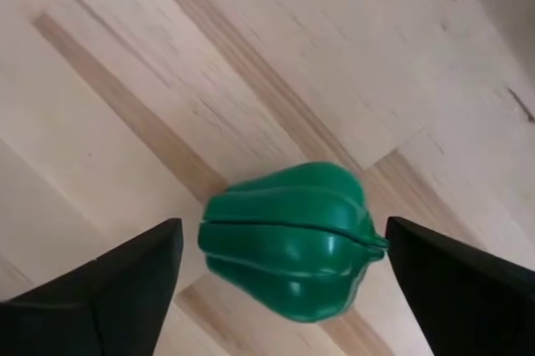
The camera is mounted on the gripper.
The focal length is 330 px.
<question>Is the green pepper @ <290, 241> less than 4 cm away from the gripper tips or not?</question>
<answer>Yep</answer>
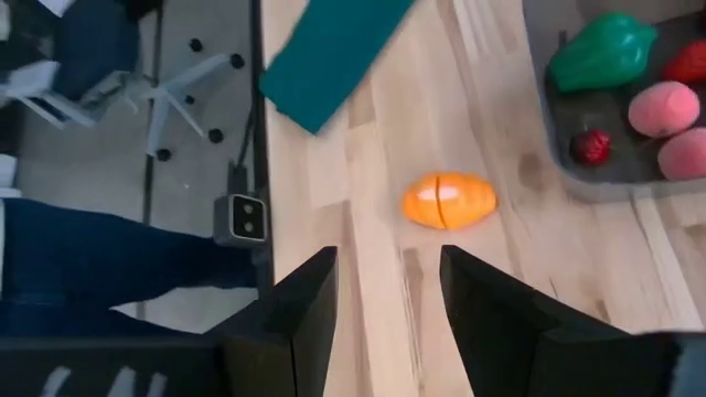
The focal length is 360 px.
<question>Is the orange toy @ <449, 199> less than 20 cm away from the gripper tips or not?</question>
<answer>Yep</answer>
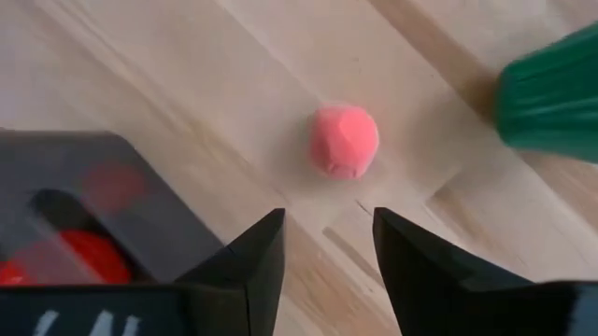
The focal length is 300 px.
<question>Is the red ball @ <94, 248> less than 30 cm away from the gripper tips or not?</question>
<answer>Yep</answer>
